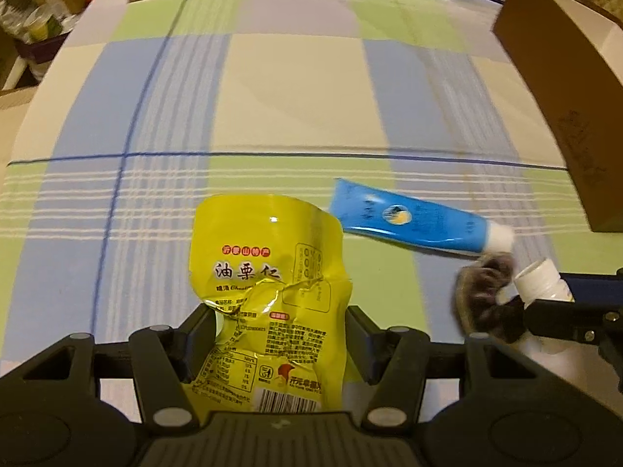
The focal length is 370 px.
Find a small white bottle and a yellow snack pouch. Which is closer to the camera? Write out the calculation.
Small white bottle: at (539, 279), depth ≈ 19.1 cm
Yellow snack pouch: at (266, 265), depth ≈ 14.4 cm
Compare the depths: 14.4 < 19.1
Closer: yellow snack pouch
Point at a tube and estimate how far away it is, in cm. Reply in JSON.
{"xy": [365, 210], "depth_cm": 26.2}
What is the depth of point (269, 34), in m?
0.366
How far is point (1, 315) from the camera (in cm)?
20.6
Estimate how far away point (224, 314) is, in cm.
14.1
